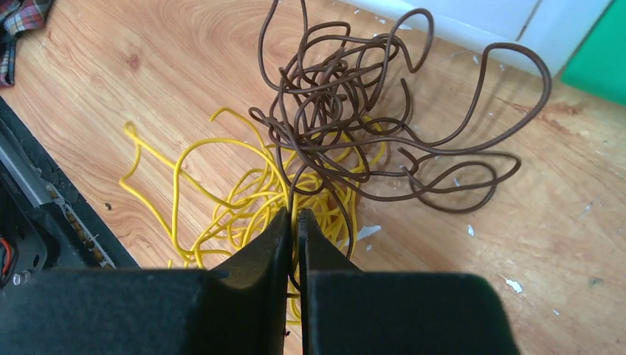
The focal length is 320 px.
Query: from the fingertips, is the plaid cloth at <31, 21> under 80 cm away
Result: yes
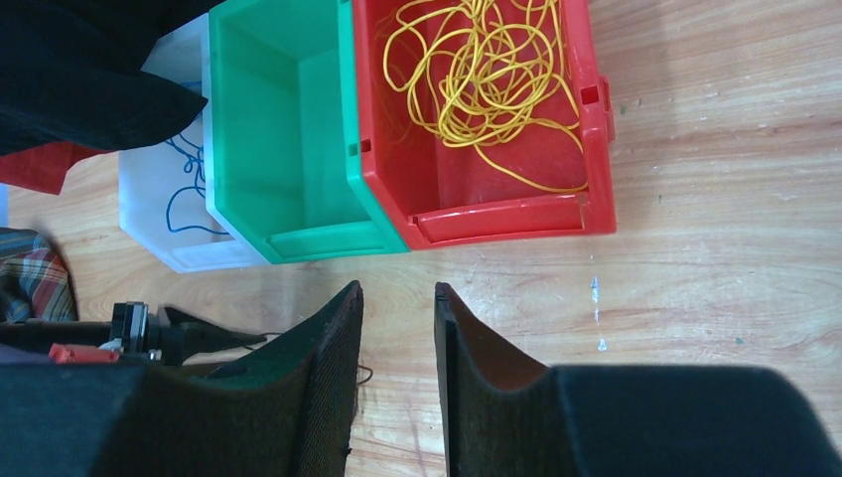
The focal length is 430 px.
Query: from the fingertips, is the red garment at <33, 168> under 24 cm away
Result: no
